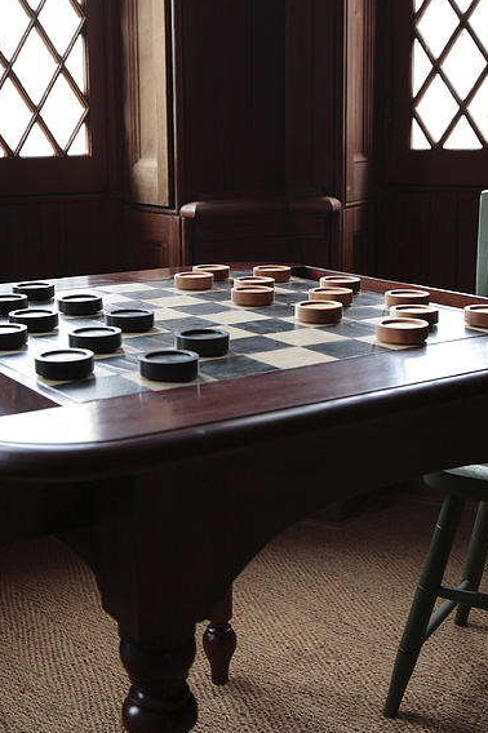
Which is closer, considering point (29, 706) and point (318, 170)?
point (29, 706)

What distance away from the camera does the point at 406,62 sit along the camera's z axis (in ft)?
9.21

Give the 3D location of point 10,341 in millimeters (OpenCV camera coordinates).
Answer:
(-290, -32, 1220)

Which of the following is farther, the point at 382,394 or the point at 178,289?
the point at 178,289

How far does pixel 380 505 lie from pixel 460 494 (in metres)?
1.10

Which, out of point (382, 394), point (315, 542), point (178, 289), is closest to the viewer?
point (382, 394)

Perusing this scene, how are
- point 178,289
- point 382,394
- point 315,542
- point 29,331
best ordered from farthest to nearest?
point 315,542 → point 178,289 → point 29,331 → point 382,394

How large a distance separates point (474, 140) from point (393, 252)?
41 cm

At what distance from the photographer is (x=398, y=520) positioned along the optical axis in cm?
270

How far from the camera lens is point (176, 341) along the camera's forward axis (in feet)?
4.08

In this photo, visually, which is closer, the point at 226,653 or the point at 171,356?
the point at 171,356

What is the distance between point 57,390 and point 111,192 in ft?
5.92

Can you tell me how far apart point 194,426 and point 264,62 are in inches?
76.2

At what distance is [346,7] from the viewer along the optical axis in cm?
260

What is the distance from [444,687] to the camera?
1.94 m

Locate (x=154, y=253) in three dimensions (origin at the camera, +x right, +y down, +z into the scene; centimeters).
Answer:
(-25, -31, 271)

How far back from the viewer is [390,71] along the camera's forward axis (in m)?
2.84

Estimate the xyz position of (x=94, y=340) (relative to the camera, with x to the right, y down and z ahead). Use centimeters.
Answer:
(-18, -3, 120)

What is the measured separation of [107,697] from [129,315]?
0.91 meters

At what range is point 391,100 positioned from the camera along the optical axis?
112 inches

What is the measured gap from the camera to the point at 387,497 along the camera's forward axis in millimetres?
2831

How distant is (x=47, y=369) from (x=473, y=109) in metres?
2.00

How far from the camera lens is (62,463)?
2.75ft
